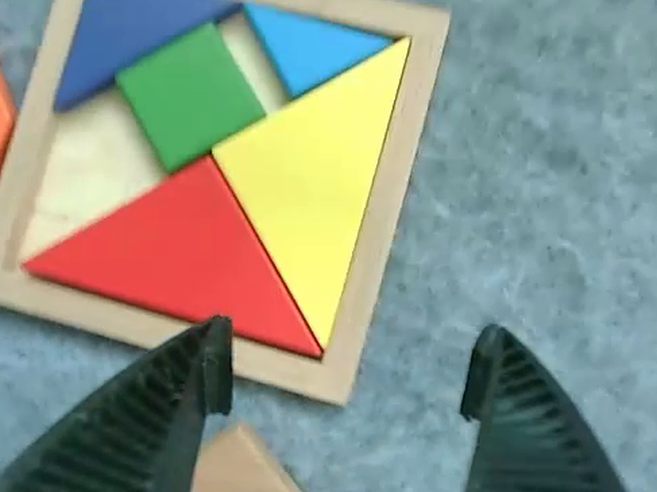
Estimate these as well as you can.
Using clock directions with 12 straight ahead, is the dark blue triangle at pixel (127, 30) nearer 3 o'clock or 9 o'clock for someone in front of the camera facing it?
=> 3 o'clock
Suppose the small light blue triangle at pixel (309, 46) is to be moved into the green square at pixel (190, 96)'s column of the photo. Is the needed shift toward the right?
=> no
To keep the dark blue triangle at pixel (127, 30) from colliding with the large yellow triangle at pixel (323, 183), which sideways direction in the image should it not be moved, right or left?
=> right
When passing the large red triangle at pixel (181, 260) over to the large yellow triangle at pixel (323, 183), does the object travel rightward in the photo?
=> yes
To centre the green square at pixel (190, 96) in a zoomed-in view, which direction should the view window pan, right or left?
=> left
